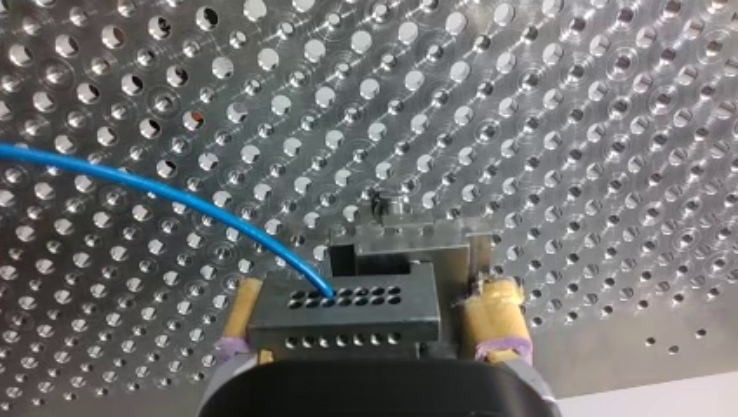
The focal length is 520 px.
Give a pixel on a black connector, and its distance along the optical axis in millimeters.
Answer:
(343, 317), 108 millimeters

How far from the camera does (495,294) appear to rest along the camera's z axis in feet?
0.395

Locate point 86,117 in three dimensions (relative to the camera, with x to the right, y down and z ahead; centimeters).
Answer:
(-12.5, -4.7, 23.1)

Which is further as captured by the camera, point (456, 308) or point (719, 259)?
point (719, 259)

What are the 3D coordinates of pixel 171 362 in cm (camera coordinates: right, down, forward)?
(-11.5, 8.1, 30.4)

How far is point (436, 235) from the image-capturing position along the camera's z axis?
0.126 meters

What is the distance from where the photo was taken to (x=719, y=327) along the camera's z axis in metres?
0.308

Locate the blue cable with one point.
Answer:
(174, 197)

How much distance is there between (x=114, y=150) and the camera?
0.239 meters

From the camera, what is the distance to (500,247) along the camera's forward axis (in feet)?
0.896

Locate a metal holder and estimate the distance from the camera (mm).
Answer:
(409, 235), 127 mm

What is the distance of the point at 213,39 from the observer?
0.712ft

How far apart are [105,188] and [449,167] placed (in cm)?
16.3

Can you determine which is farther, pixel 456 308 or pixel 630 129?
pixel 630 129

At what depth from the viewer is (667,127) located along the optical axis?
0.803 feet

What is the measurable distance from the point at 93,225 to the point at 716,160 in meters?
0.304

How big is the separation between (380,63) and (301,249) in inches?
3.99

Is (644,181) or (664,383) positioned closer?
(644,181)

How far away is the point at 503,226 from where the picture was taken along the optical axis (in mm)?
267

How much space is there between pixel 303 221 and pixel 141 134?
0.083m
